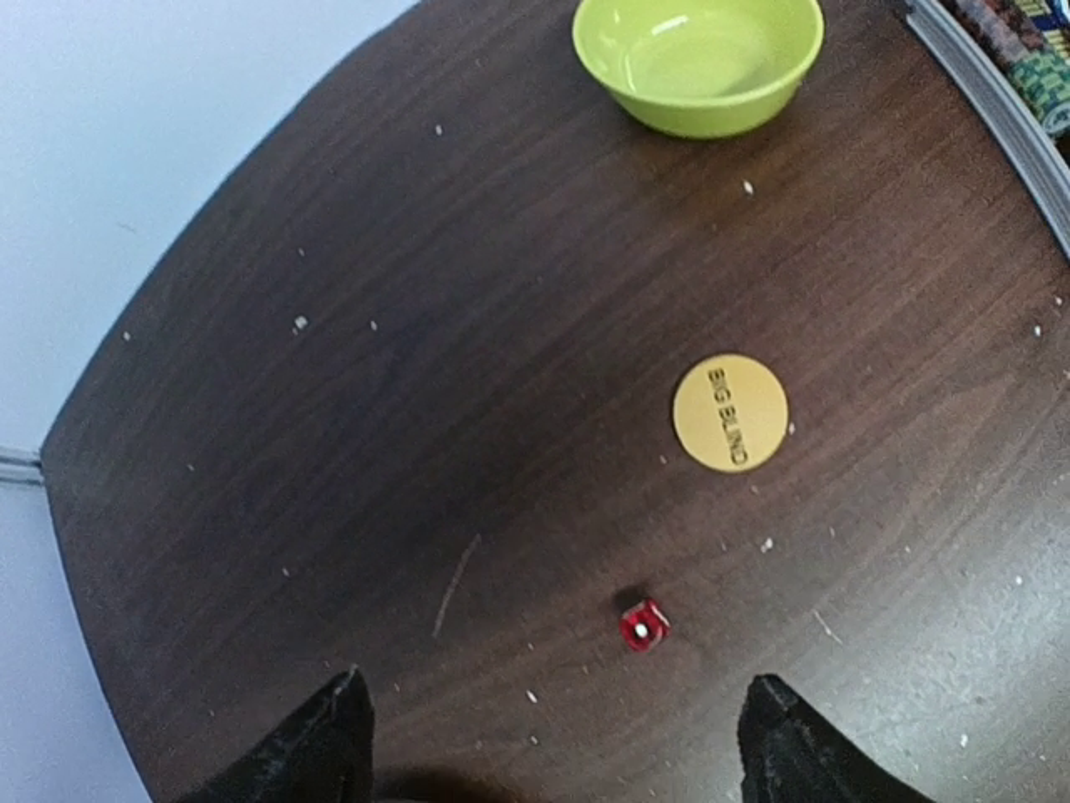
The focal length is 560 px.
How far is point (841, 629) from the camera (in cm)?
19.6
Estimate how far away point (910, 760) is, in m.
0.175
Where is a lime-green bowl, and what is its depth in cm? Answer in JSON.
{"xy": [696, 67], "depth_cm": 24.2}
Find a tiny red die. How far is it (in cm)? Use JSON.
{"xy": [644, 626], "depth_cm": 20.9}
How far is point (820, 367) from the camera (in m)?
0.215
